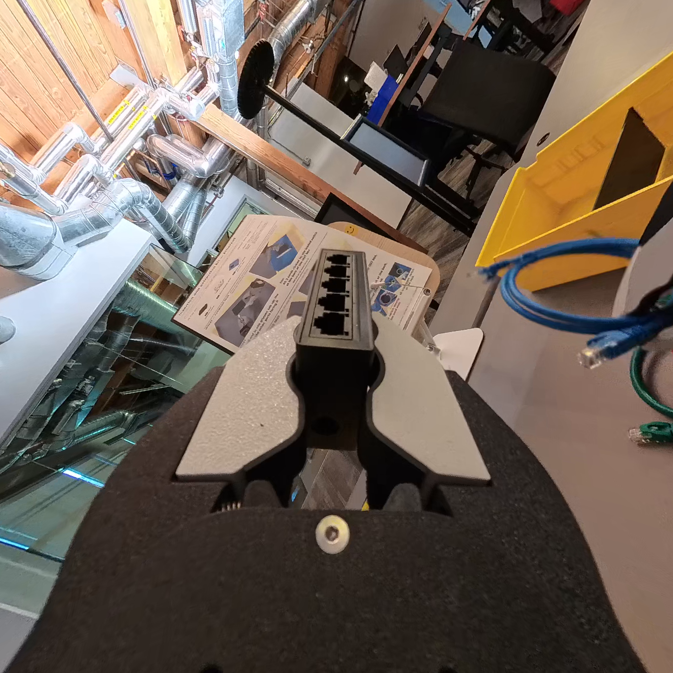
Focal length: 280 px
Comparing how far the black ethernet switch at (337, 302) and the spot at (511, 516) are from the camera, the nearer is the spot at (511, 516).
Comparing the spot at (642, 420) and the spot at (21, 203), the smaller distance from the camera belongs to the spot at (642, 420).
The real-world distance between the black ethernet switch at (337, 302) and the spot at (186, 199) is approximately 3.87 metres.
